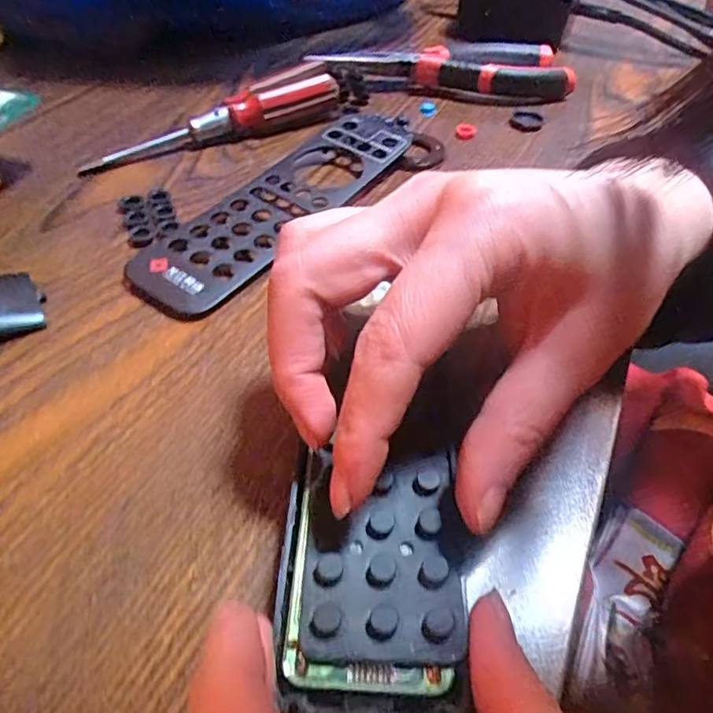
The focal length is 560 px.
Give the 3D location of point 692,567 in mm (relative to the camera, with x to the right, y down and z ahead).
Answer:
(161, 101, 270)

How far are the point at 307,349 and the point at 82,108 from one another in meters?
0.248

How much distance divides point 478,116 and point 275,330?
0.815 feet

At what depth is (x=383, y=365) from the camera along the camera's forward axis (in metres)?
0.123

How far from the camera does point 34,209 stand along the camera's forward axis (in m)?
0.250

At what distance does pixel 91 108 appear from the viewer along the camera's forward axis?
0.995 feet

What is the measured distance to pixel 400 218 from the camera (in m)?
0.140

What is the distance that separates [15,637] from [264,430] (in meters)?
0.083

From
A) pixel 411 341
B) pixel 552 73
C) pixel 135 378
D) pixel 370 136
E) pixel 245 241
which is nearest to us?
pixel 411 341

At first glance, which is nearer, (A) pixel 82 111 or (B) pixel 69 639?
(B) pixel 69 639

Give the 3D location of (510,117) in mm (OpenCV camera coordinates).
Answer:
(89, -138, 325)

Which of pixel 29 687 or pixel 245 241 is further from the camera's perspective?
pixel 245 241

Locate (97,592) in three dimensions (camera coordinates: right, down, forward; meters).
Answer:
(-0.067, 0.061, 0.146)

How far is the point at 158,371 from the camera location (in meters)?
0.195

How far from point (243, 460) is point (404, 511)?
0.055 meters

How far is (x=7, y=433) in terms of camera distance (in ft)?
0.577

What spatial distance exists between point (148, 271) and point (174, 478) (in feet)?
0.296

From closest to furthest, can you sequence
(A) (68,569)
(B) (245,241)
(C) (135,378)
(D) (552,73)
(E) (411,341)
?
(E) (411,341)
(A) (68,569)
(C) (135,378)
(B) (245,241)
(D) (552,73)

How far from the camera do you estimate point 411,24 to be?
0.408 m

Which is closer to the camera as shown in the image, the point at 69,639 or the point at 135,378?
the point at 69,639

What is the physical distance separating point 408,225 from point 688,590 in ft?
0.777

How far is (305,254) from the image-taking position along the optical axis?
139 millimetres

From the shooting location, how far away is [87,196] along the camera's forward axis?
257mm
